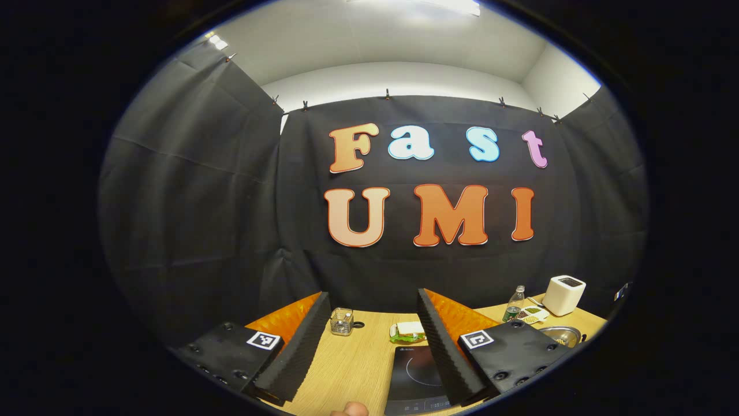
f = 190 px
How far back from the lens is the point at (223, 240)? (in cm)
51.8 cm
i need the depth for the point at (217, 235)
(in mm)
491 mm
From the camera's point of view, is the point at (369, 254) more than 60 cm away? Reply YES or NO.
YES
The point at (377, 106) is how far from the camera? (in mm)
943 mm
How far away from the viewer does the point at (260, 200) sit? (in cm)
75.9 cm
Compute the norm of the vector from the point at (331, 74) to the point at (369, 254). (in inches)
84.0 in
